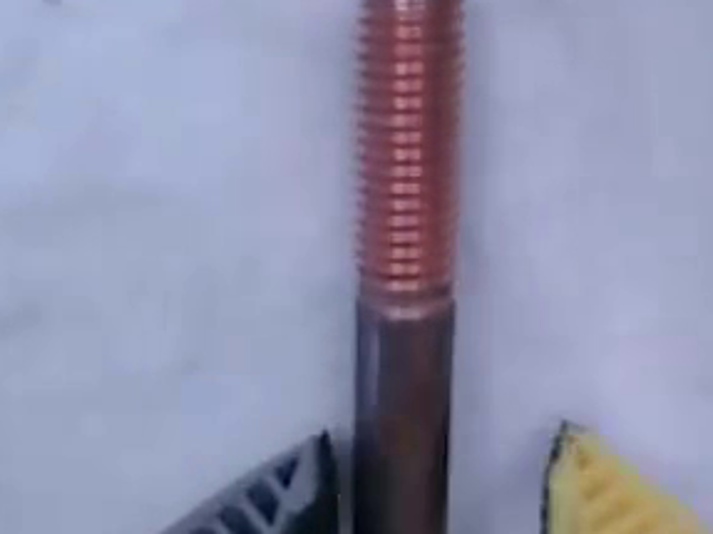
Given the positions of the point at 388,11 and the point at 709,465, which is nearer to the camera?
the point at 388,11

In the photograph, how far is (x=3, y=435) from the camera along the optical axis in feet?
0.394

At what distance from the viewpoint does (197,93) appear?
10.9 cm

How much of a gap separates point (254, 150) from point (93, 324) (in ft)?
0.081

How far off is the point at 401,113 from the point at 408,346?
2.3cm

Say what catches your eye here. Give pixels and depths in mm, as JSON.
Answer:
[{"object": "single copper bolt", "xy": [408, 271], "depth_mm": 110}]

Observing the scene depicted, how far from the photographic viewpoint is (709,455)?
0.420 ft

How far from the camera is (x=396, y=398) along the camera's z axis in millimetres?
112

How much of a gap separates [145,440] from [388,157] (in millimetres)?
42

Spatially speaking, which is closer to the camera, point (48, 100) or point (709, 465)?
point (48, 100)

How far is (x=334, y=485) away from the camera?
0.119 meters

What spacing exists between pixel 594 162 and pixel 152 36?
0.149ft

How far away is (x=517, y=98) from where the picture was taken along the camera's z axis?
0.111 meters

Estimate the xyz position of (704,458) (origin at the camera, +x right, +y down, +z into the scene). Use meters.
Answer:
(0.041, 0.022, 0.128)

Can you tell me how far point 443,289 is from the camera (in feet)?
0.367

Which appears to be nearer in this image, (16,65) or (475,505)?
(16,65)

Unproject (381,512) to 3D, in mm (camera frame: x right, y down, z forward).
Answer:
(3, 26, 116)

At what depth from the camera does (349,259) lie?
116 millimetres
